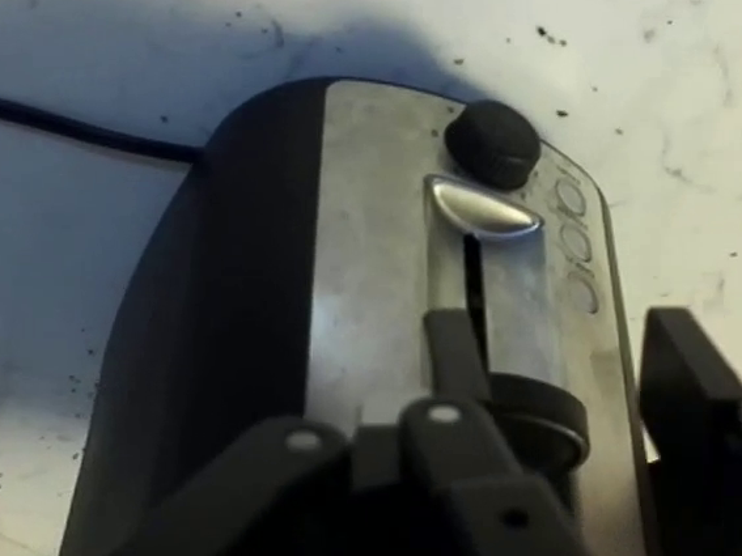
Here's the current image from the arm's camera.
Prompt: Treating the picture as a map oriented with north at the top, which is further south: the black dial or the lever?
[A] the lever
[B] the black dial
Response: [A]

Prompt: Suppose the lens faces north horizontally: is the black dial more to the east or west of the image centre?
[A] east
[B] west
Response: [A]

